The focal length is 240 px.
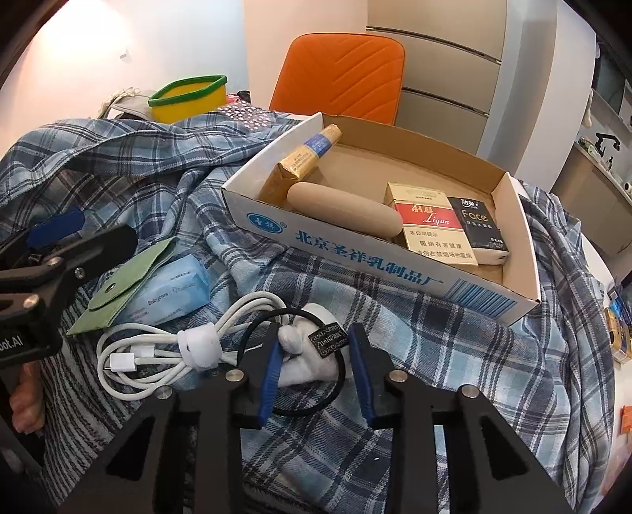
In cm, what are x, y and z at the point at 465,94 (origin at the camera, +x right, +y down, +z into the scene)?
(55.8, -64.1, 60.2)

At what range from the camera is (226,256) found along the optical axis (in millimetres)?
155

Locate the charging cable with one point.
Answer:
(158, 356)

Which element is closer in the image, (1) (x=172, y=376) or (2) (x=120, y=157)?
(1) (x=172, y=376)

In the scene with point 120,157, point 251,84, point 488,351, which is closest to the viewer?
point 488,351

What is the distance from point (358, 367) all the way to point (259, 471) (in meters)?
0.08

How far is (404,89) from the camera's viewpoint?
27.49 inches

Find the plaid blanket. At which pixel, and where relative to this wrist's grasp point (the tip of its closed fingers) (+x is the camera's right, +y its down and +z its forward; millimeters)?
[435,356], offset (72, 19, 0)

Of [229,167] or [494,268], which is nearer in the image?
[494,268]

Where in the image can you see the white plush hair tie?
[304, 356]

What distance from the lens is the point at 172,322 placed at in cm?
12.9

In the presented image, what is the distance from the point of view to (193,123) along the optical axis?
0.29 meters

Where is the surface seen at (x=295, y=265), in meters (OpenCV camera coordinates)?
(-0.014, -0.001, 0.169)

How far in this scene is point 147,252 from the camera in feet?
0.45

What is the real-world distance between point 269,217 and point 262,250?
0.084 ft

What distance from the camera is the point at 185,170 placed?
21.8cm

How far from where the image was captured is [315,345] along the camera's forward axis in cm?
11.2

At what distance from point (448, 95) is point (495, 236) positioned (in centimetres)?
85.2

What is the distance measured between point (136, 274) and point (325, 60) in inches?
24.85

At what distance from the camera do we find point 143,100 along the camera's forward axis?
0.973 ft
